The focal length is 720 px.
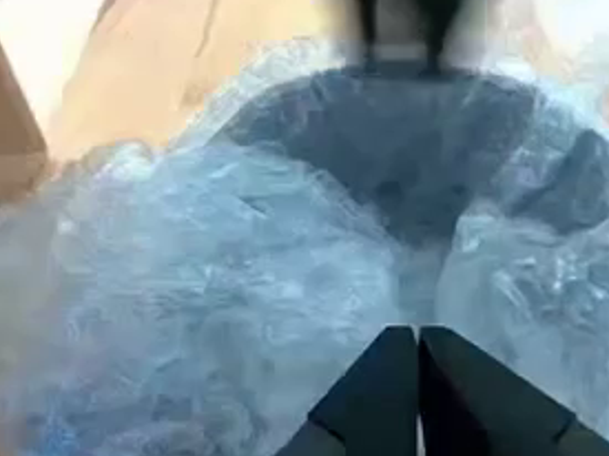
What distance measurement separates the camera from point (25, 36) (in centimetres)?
30.3

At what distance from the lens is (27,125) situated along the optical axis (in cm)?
24.5

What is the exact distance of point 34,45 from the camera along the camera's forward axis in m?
0.300

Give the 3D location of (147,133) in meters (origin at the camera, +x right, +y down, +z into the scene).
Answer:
(-0.058, -0.035, 0.270)

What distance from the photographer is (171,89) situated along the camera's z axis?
284 millimetres

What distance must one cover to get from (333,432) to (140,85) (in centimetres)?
23.8

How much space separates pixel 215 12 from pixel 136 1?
0.117 ft

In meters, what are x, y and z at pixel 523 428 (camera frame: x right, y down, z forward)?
(0.022, 0.020, 0.070)

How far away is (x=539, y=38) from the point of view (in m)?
0.299

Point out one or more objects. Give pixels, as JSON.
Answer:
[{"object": "mug", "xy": [390, 160]}]

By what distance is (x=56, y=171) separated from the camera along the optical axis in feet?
0.853

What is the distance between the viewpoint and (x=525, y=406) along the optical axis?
75 mm

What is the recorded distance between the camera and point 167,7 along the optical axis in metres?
0.313
